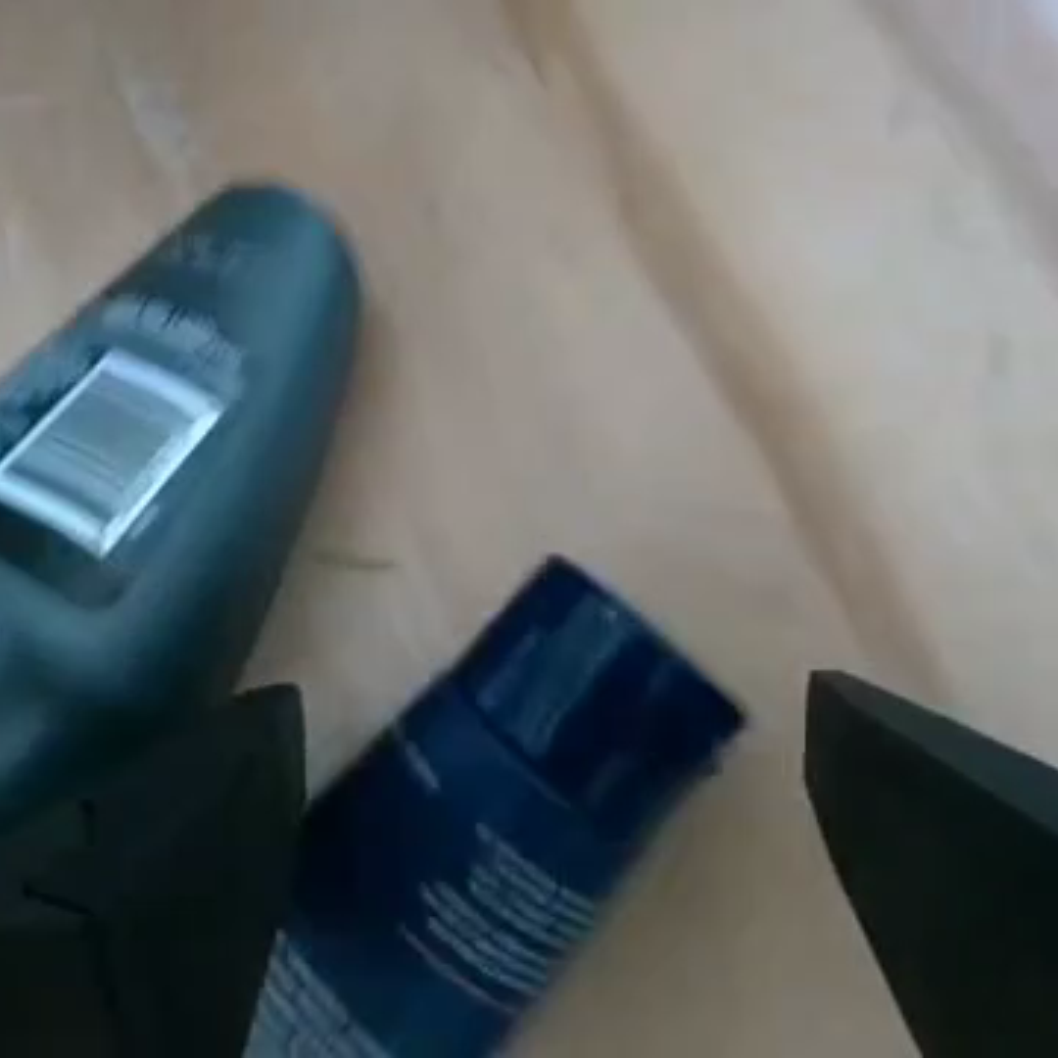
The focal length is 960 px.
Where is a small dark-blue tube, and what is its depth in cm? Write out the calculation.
Pixel: (527, 777)
Edge pixels: (352, 765), (583, 942)
Size in the image = √((583 − 352)² + (942 − 765)²) = 291 px
True size ≈ 3.0 cm
Depth = focal length × true size / size in the image = 960 × 3.0 / 291 = 9.9 cm
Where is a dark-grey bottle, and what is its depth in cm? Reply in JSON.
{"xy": [45, 592], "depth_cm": 9.5}
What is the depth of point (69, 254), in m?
0.147
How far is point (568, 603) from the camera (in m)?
0.100
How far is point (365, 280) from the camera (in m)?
0.140
